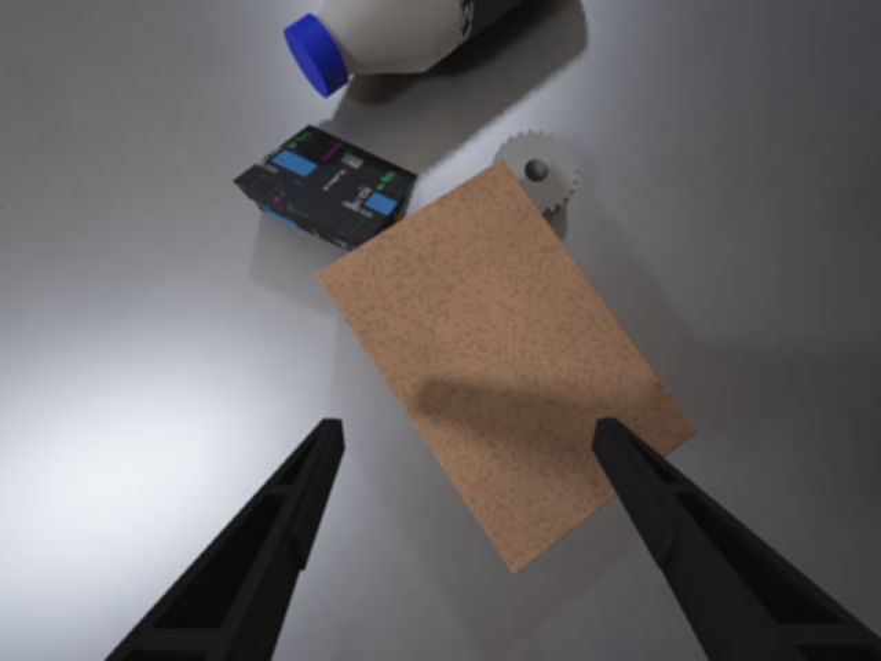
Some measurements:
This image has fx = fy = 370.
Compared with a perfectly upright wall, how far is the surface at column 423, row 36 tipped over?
About 13 deg.
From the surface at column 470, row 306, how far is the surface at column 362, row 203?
About 8 cm.
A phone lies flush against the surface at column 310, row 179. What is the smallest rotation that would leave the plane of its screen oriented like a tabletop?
About 29 deg.
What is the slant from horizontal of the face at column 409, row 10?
About 56 deg.
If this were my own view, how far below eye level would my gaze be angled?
About 83 deg.
